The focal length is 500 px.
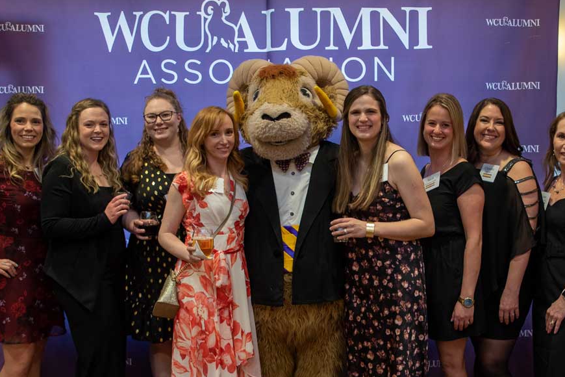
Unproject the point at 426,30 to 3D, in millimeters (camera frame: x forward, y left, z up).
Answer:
(3266, -937, 1026)

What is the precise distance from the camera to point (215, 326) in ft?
7.06

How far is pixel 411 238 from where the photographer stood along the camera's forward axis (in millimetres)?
2202

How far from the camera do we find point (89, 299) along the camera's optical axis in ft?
7.64

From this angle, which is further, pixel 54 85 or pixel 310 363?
pixel 54 85

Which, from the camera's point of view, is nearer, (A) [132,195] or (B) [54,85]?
(A) [132,195]

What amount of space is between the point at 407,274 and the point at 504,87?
1.71 m

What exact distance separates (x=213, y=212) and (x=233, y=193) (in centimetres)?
14

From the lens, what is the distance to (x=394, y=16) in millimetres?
3268

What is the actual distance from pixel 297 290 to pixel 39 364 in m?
1.54

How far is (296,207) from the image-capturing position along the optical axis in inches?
92.6

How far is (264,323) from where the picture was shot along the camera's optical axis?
7.78 feet

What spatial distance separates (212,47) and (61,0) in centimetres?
103

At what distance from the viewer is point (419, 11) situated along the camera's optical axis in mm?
3263

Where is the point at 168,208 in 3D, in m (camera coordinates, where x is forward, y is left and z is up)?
(2.23, 0.52, -0.09)

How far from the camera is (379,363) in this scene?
221 cm

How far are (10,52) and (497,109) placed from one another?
2983mm

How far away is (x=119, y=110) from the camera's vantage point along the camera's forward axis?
3282 mm

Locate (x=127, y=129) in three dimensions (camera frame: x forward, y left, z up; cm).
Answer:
(329, 103, 39)

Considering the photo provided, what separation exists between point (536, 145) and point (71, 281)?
2.92m

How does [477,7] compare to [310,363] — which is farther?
[477,7]
